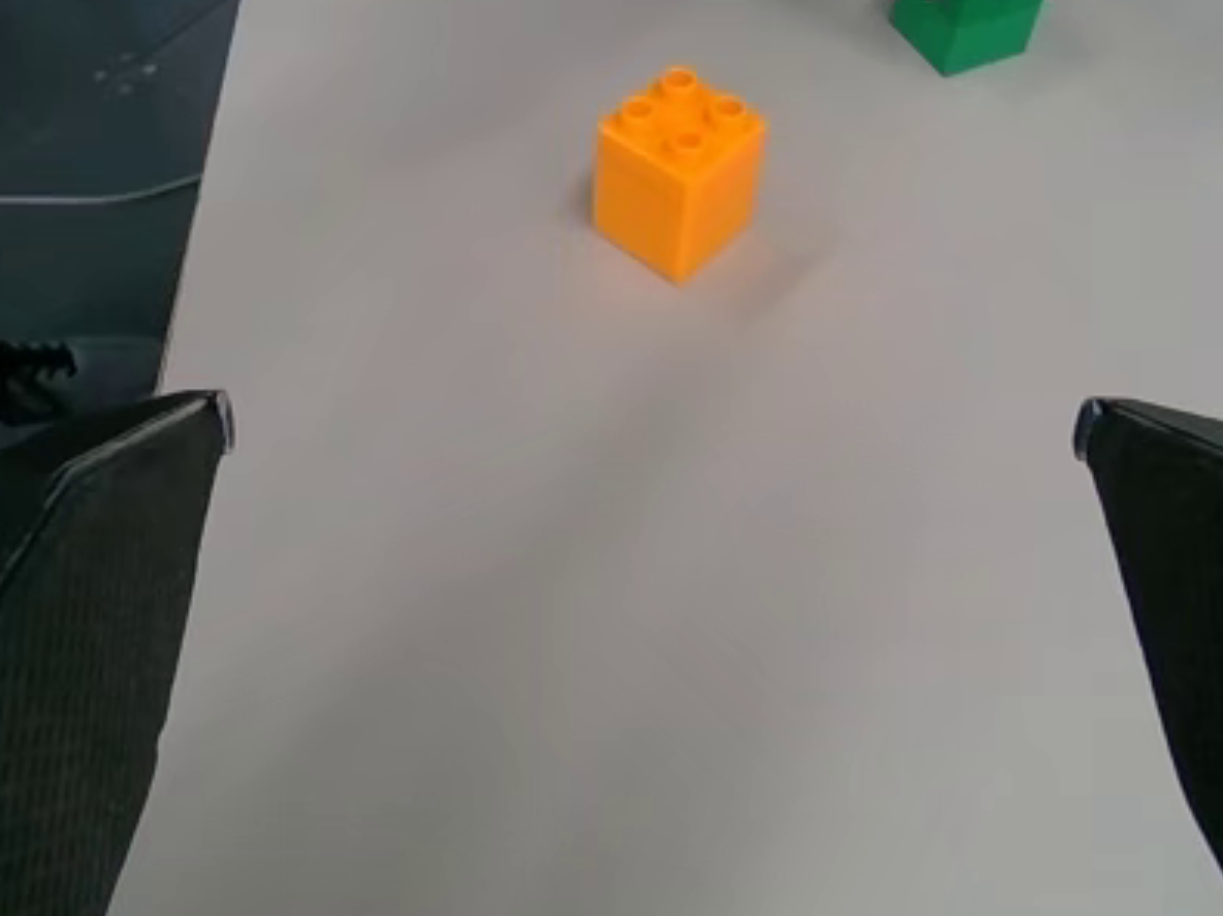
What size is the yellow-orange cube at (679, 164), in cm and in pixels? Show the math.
Actual size ≈ 4.6 cm
Edges: (632, 253), (718, 92)
Size in pixels = √((718 - 632)² + (253 - 92)²) = 183 px
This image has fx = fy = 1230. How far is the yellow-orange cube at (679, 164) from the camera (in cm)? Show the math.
Distance = focal length × actual size / size in pixels = 1230 × 4.6 / 183 = 30.9 cm
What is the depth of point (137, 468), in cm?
8.1
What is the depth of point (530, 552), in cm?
26.3
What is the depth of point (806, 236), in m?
0.329
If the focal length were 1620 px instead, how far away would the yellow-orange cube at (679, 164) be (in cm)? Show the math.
Distance = focal length × actual size / size in pixels = 1620 × 4.6 / 183 = 40.7 cm
